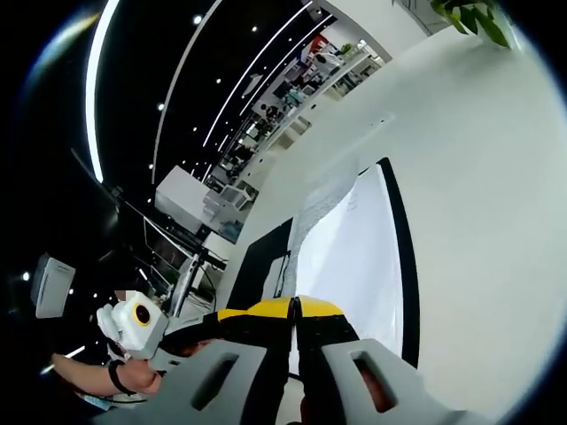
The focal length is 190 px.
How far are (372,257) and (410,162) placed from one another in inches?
5.88

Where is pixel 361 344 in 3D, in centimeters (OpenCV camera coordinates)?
(2.8, 5.0, 5.6)

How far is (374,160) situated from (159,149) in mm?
4301

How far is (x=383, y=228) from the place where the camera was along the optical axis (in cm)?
19.9

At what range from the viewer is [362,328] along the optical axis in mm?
138

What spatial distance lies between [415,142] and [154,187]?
523.1 centimetres

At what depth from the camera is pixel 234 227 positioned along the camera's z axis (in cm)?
414.5

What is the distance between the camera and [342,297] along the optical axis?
0.185 m

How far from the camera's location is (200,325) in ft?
0.627

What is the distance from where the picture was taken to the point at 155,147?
9.486 ft

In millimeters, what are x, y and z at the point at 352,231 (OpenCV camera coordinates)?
(82, 20, 240)

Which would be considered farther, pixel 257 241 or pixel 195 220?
pixel 195 220

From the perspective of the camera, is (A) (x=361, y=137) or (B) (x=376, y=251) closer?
(B) (x=376, y=251)

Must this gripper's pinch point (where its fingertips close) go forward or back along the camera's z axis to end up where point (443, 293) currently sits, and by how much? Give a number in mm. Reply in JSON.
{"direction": "back", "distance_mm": 20}

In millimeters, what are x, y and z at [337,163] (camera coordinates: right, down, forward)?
(109, -125, 419)

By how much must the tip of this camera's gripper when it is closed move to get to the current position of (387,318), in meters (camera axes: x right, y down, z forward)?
(0.079, 0.026, 0.002)

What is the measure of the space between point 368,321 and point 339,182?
0.892ft

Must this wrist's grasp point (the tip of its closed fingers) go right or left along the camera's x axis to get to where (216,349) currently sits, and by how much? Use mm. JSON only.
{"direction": "left", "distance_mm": 31}

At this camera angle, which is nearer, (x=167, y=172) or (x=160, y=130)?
(x=160, y=130)

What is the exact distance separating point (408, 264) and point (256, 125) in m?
5.735

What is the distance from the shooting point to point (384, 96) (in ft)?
1.333

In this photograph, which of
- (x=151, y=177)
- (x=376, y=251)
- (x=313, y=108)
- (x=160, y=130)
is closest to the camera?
(x=376, y=251)

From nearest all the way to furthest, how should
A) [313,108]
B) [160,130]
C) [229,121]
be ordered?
[313,108]
[160,130]
[229,121]

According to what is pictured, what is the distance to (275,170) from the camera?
1.020 metres

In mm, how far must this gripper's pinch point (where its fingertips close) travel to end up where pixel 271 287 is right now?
224

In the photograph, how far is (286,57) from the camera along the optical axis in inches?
188.38

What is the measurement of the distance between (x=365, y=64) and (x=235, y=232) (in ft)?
15.114
